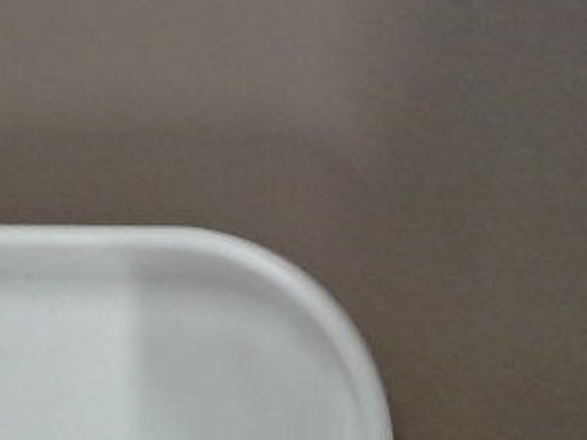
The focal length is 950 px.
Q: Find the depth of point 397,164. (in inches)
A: 6.9 inches
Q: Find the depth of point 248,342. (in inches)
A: 6.5 inches
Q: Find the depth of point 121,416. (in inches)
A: 6.7 inches
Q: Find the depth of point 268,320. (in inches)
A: 6.4 inches
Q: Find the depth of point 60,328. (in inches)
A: 6.8 inches
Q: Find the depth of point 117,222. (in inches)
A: 7.6 inches
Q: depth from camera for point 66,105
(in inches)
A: 7.7 inches
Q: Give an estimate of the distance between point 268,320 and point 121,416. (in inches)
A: 1.3 inches
